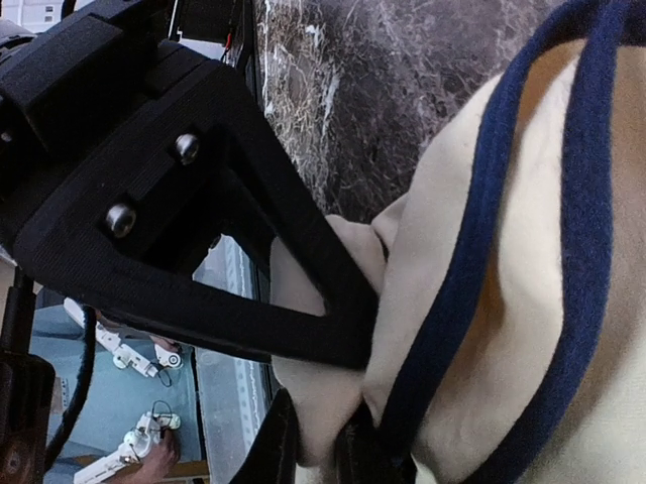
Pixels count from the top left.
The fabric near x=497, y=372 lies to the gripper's right.
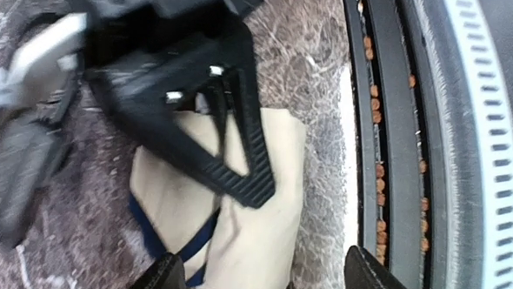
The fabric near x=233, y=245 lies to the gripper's left.
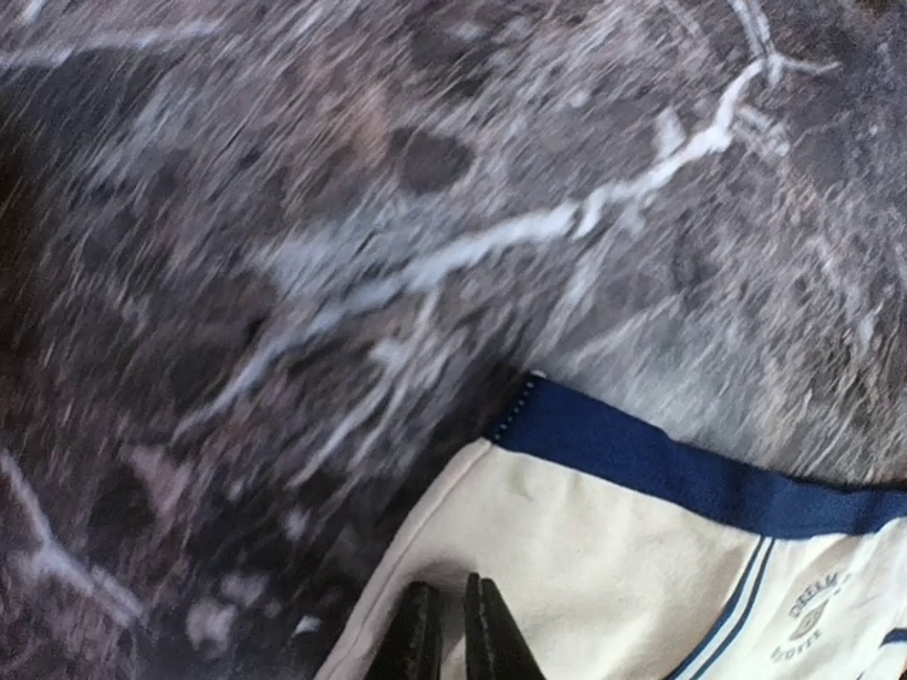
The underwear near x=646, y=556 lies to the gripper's right.
